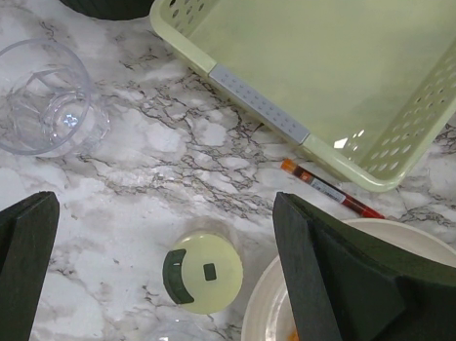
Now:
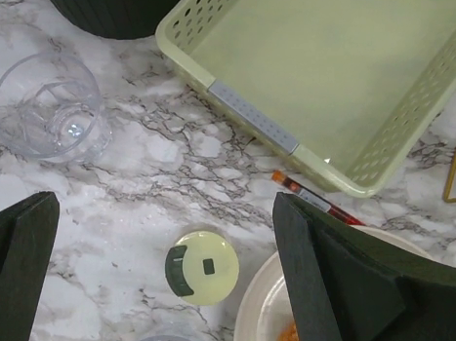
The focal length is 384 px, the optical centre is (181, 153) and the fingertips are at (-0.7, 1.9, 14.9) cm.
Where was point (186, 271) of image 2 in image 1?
[185, 278]
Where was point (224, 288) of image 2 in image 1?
[227, 294]
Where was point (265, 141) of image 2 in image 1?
[273, 129]
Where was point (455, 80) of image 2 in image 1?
out of view
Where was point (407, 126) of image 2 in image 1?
[432, 109]
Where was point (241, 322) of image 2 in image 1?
[249, 321]
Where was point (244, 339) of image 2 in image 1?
[252, 338]
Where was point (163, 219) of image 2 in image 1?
[166, 213]
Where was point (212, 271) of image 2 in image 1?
[213, 276]
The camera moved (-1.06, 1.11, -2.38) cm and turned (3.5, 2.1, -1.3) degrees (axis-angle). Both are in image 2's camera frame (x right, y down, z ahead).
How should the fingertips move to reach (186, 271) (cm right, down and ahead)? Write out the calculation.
Match in image 1: (185, 278)
Lens distortion: small
With the camera's turn undone = (185, 278) rotated by (-3.5, -2.1, 1.3) degrees = (168, 304)
Parallax in y = 304 − 271 = 33 px
Pixels from centre = 304 − 153 = 151 px
Depth = (focal length × move down − pixels from centre × move ahead) / parallax = (384 × 1.11 − 151 × (-2.38)) / 33 = (426.24 − (-359.38)) / 33 = 785.62 / 33 = 23.8 cm
Right of the camera = (x − centre x) × depth / focal length = (186 − 181) × 23.8 / 384 = 0.3 cm
Down from the camera = (y − centre y) × depth / focal length = (271 − 153) × 23.8 / 384 = 7.3 cm
From the fingertips = (right, down, depth) − fingertips = (0.3, 7.3, 23.8) − (-0.7, 1.9, 14.9) = (1.0, 5.4, 8.9) cm
Between the fingers? no
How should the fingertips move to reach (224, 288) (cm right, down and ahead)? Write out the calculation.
Match in image 1: (227, 294)
Lens distortion: small
With the camera's turn undone = (227, 294) rotated by (-3.5, -2.1, 1.3) degrees = (210, 322)
Parallax in y = 322 − 288 = 34 px
Pixels from centre = 322 − 153 = 169 px
Depth = (focal length × move down − pixels from centre × move ahead) / parallax = (384 × 1.11 − 169 × (-2.38)) / 34 = (426.24 − (-402.22)) / 34 = 828.46 / 34 = 24.4 cm
Right of the camera = (x − centre x) × depth / focal length = (224 − 181) × 24.4 / 384 = 2.7 cm
Down from the camera = (y − centre y) × depth / focal length = (288 − 153) × 24.4 / 384 = 8.6 cm
From the fingertips = (right, down, depth) − fingertips = (2.7, 8.6, 24.4) − (-0.7, 1.9, 14.9) = (3.4, 6.7, 9.5) cm
Between the fingers? no
